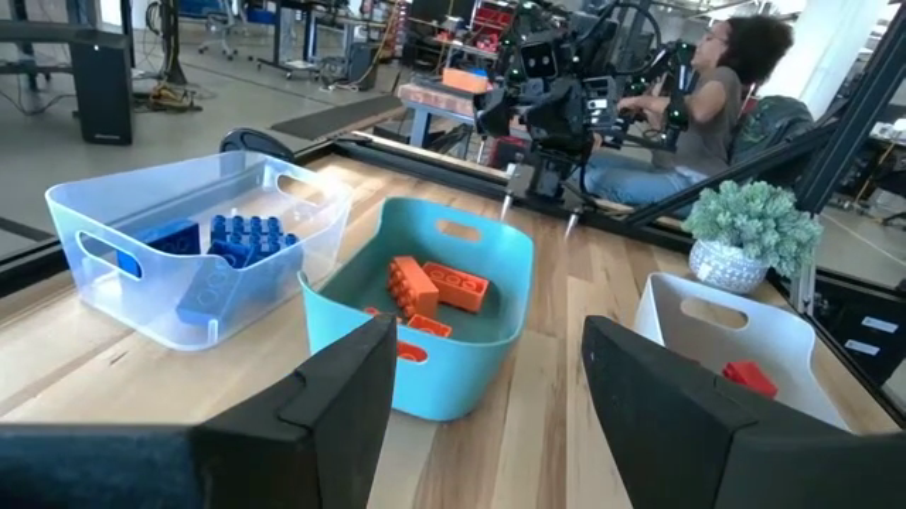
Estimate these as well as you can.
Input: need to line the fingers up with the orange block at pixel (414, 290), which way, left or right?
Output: left
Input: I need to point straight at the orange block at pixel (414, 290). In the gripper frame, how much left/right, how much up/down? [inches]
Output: left by 1.8, down by 3.8
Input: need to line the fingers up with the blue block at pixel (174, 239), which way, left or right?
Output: left
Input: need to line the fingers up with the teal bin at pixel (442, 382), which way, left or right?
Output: left
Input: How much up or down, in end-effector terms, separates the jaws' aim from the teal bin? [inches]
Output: down by 4.3
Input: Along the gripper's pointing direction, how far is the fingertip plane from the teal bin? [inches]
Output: 5.4
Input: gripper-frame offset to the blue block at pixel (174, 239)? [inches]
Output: left by 9.7, down by 2.4, forward by 10.5
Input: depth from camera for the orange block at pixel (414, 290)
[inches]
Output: 14.7
